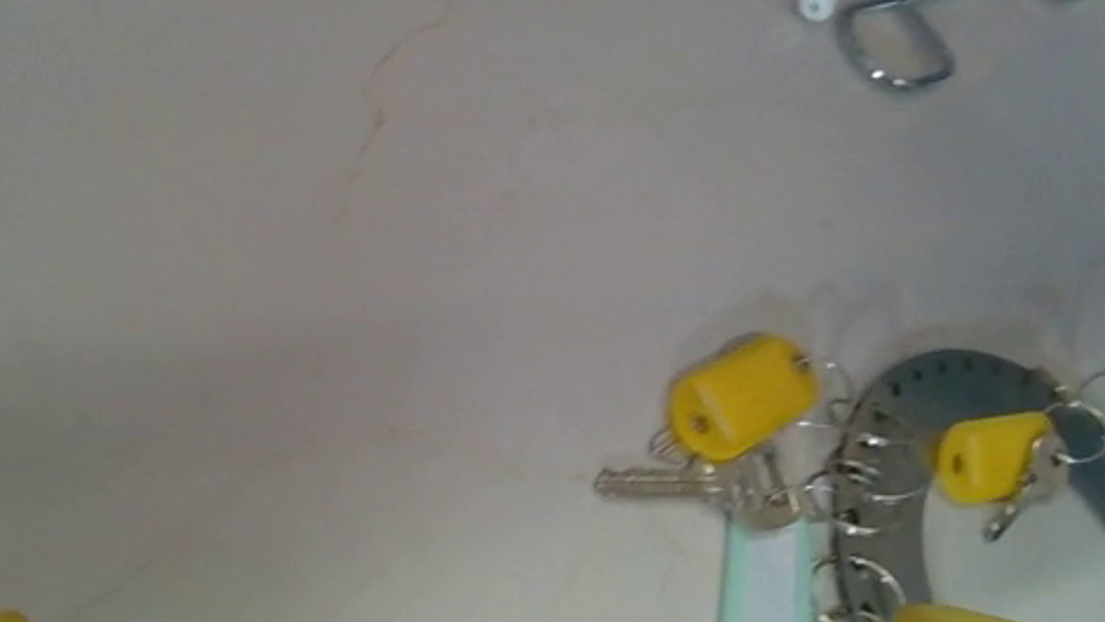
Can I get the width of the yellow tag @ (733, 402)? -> 2.4 cm
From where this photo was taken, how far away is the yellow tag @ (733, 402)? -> 22.1 cm
